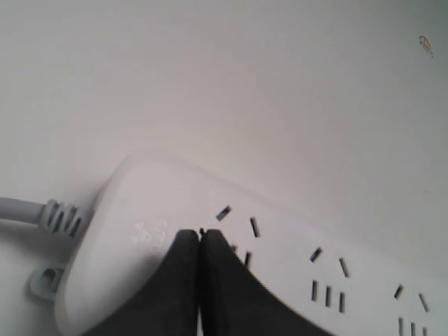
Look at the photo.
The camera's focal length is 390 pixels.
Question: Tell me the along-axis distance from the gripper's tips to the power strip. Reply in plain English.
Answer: The forward offset of the power strip from the gripper's fingertips along the gripper's pointing direction is 0.032 meters.

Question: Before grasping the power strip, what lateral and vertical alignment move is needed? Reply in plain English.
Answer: Pointing the fingers straight at the power strip calls for a shift of 0.073 meters right and 0.036 meters down.

